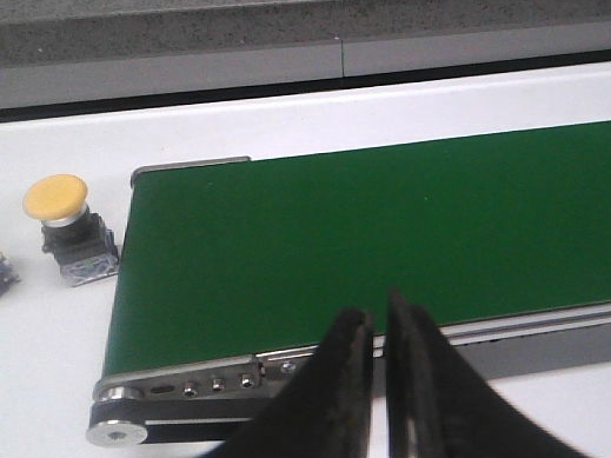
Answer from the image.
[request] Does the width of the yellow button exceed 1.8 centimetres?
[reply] Yep.
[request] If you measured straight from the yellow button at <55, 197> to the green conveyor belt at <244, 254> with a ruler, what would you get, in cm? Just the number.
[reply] 13
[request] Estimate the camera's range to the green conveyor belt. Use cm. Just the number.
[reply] 35
